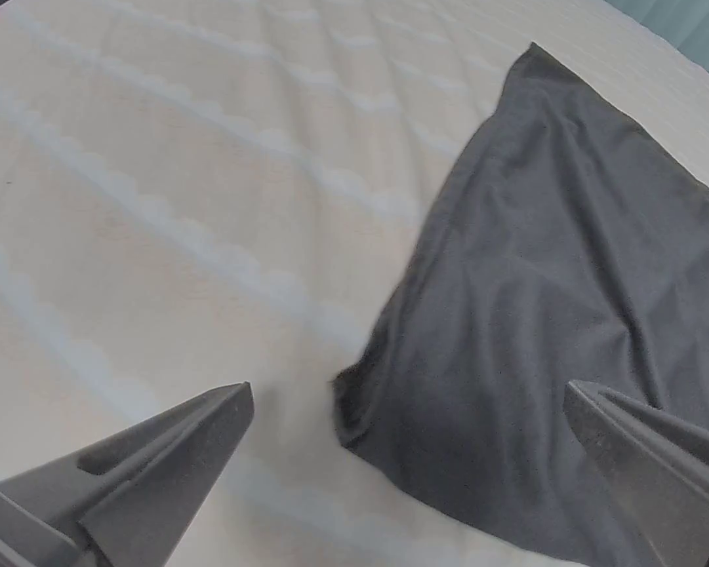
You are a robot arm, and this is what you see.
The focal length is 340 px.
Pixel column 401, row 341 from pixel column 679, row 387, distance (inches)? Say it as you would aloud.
eight inches

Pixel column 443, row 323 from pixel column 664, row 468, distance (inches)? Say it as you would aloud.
five inches

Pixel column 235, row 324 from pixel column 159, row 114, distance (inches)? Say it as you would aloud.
six inches

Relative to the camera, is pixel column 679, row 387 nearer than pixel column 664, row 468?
nope

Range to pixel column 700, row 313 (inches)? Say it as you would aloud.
eight inches

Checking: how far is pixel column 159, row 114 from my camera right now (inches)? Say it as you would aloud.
eight inches

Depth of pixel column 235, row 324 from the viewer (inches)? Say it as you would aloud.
six inches

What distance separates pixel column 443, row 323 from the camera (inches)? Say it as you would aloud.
seven inches

